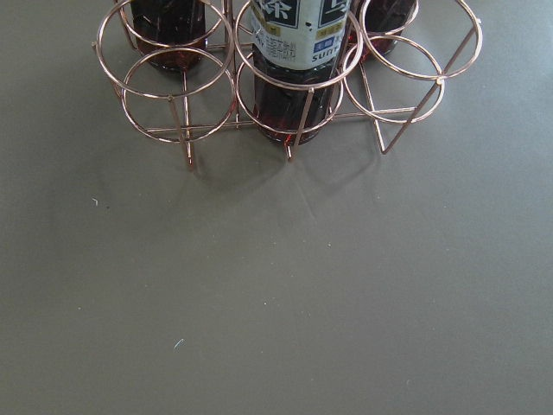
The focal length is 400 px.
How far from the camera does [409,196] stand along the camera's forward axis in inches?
14.49

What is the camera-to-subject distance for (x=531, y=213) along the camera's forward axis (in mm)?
375

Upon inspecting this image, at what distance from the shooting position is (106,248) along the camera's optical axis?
0.327m

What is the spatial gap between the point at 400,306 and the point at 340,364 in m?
0.070

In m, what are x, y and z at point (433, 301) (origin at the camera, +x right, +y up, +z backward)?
(0.132, -0.077, -0.340)

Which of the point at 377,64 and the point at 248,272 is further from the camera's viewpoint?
the point at 377,64

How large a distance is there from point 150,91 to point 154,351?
231 millimetres

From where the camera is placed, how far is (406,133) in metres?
0.388

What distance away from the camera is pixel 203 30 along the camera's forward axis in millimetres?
350

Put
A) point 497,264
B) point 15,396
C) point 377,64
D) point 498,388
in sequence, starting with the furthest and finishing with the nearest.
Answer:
point 377,64 > point 497,264 > point 498,388 > point 15,396

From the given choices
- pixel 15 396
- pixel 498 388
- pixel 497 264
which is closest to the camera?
pixel 15 396

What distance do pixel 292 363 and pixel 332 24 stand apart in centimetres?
24.4

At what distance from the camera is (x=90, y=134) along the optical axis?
35.6cm

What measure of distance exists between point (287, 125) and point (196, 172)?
0.298 ft

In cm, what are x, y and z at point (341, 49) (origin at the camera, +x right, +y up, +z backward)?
(4.6, 11.5, -28.8)

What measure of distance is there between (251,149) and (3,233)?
0.707 feet

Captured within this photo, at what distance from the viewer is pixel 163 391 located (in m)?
0.299

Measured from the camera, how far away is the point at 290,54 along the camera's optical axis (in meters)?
0.263

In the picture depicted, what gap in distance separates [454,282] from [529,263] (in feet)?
0.246

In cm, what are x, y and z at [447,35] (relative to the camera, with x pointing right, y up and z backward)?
(18.2, 18.7, -42.9)

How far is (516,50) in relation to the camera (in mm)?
433

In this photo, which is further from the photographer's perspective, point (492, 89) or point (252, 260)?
point (492, 89)

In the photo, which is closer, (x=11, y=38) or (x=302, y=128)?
(x=302, y=128)
